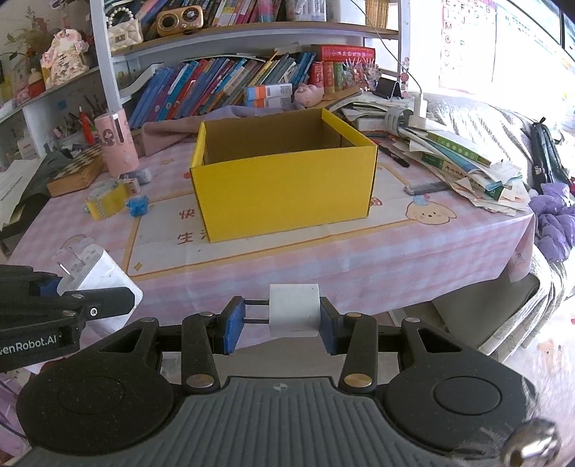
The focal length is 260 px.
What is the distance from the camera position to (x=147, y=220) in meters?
0.425

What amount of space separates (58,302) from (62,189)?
26.64 inches

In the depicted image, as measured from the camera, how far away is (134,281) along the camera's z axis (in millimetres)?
321

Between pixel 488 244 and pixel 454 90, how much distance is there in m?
1.169

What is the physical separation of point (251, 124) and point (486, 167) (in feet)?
1.601

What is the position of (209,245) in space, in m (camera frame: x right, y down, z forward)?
(-0.096, 0.009, 0.367)

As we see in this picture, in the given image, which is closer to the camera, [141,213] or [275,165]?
[275,165]

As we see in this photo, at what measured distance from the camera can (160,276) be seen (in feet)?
1.070

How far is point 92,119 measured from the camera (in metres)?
0.775

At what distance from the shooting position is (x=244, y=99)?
2.515 ft

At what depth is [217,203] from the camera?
12.89 inches

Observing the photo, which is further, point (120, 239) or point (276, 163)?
point (120, 239)

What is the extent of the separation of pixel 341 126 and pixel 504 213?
14.57 inches

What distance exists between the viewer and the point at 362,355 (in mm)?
66

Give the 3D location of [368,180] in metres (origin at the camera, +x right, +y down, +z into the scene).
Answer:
(0.125, -0.080, 0.351)

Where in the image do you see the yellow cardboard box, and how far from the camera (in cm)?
[283, 190], 33.4 cm

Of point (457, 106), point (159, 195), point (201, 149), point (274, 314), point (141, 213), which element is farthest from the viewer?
point (457, 106)

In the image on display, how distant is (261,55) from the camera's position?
739 millimetres
